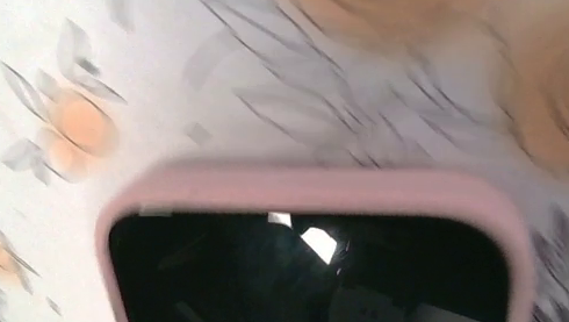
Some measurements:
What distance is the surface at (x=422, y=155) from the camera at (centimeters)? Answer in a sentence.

The distance between the lens and the surface at (x=422, y=155) is 8.2 cm.

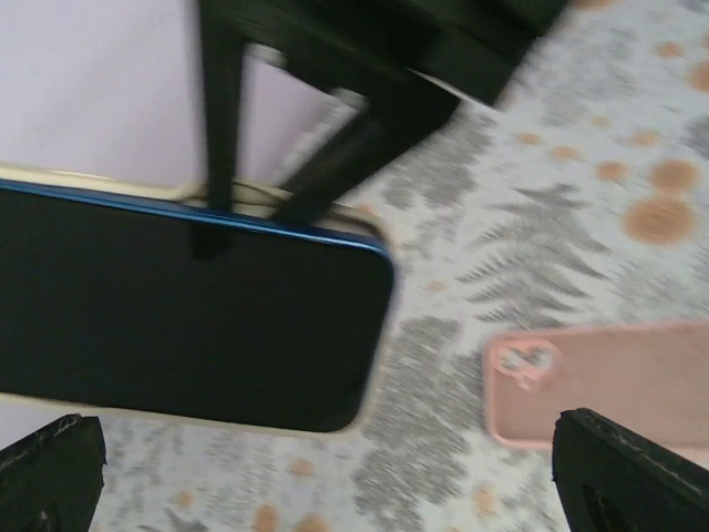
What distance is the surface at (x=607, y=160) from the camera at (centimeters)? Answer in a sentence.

The distance between the lens and the surface at (x=607, y=160) is 39.4 cm.

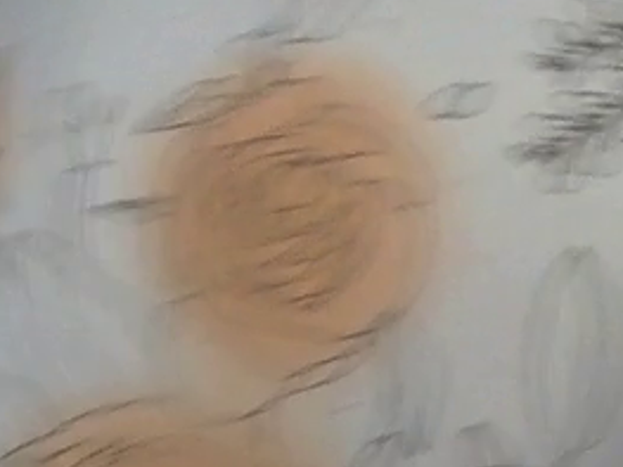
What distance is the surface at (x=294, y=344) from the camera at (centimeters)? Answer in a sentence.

The distance between the lens and the surface at (x=294, y=344) is 10.3 cm.

